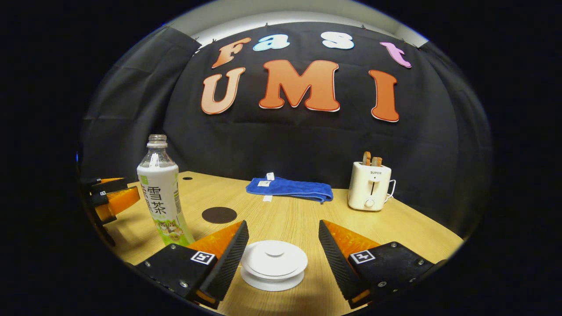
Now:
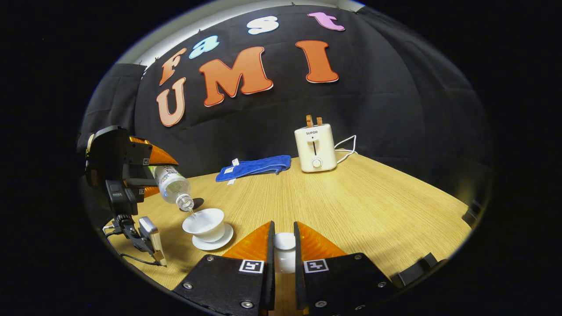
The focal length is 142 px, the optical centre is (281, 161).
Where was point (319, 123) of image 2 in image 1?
[379, 163]
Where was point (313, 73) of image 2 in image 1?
[378, 108]
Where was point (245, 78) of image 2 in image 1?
[312, 92]
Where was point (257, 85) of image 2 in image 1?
[324, 103]
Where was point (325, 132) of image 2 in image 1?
[387, 175]
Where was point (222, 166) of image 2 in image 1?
[253, 176]
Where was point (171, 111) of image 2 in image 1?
[216, 99]
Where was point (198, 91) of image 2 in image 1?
[256, 88]
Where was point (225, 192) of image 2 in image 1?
[264, 210]
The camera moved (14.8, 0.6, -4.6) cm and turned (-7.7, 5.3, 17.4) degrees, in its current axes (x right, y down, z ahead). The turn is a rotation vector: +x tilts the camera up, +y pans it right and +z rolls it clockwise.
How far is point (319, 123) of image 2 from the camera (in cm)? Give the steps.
In image 1: (379, 163)
Lens distortion: too large to triangulate
Depth ≈ 48.5 cm
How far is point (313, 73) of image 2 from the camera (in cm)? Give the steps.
In image 1: (378, 108)
Lens distortion: too large to triangulate
Depth ≈ 54.4 cm
